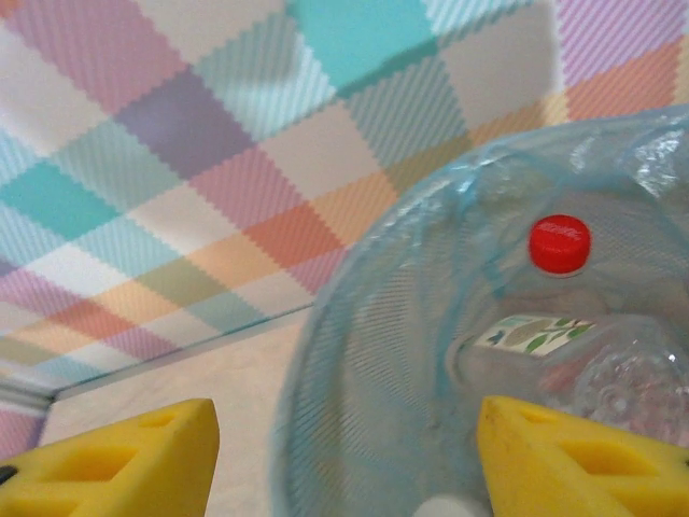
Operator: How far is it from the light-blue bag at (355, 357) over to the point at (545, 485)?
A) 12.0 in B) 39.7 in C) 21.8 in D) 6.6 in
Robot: D
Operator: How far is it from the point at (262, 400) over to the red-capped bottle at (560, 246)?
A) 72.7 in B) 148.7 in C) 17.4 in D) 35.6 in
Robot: C
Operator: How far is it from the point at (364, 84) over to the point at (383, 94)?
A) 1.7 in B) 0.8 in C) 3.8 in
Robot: B
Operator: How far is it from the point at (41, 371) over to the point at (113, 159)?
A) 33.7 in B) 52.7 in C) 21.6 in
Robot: C
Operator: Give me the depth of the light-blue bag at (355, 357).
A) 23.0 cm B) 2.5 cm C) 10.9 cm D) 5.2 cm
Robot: A
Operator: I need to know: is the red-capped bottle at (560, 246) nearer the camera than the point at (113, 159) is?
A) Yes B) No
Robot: A
